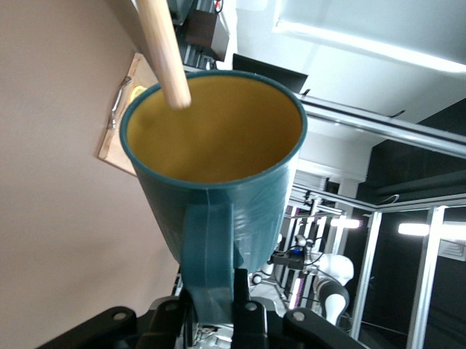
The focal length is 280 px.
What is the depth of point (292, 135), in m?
0.136
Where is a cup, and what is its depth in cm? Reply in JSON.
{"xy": [214, 161], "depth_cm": 17.2}
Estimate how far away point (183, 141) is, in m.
0.158
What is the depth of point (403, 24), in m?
2.343
